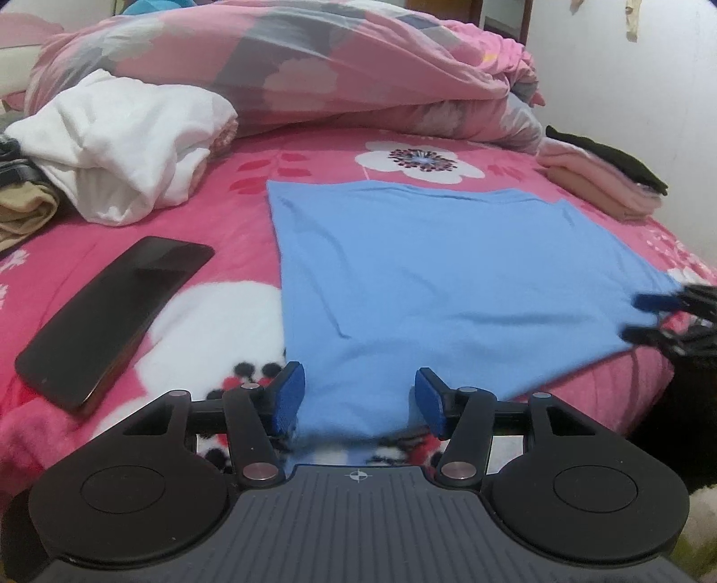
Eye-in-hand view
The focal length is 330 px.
[request] Which is nearer to us in this shot, the surface at (92, 168) or the surface at (546, 45)?
[reply] the surface at (92, 168)
[request] Distance from the surface at (546, 45) to the surface at (166, 239), in cm?
[reply] 232.7 cm
[request] What's the length of the vector from the surface at (582, 64) to the surface at (274, 466), in cm?
[reply] 216.7 cm
[request] Roughly how far is the surface at (92, 168) from the surface at (525, 171) in the actual scene, in cm?
[reply] 79.8 cm
